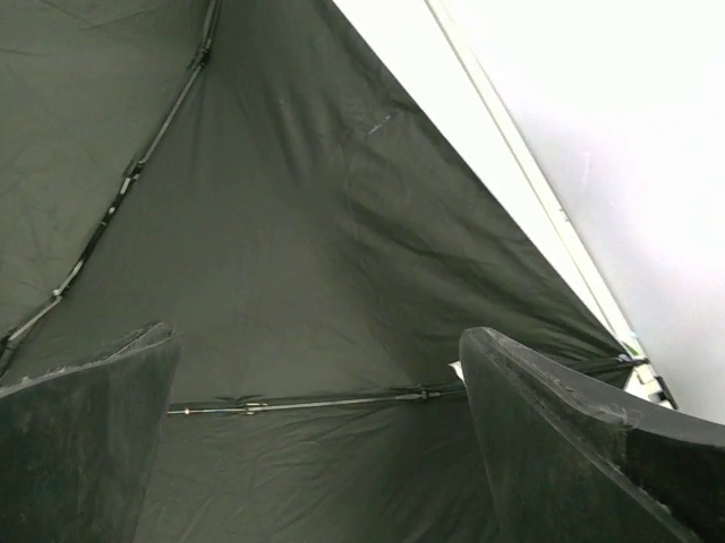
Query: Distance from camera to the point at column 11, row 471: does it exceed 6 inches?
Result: No.
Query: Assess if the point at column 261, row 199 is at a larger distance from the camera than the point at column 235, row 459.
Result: Yes.
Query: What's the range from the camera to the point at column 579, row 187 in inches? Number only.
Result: 18.1
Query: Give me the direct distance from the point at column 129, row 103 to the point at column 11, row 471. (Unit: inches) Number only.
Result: 18.3
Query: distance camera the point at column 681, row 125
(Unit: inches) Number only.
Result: 13.6
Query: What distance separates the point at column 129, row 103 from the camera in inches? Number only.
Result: 17.9
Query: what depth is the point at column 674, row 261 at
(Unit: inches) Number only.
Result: 15.6
